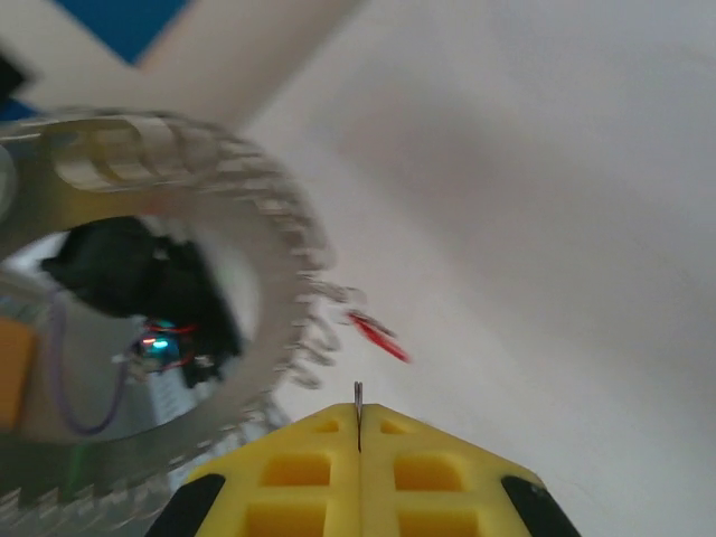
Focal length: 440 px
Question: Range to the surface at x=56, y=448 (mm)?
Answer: approx. 153 mm

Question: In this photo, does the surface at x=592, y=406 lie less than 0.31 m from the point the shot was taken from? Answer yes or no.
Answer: yes

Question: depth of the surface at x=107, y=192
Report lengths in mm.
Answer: approx. 121 mm

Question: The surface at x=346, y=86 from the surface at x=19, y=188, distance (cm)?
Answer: approx. 47.7 cm

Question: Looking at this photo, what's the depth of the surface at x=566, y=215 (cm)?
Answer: approx. 31.0 cm

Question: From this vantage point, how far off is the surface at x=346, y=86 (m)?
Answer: approx. 0.535 m

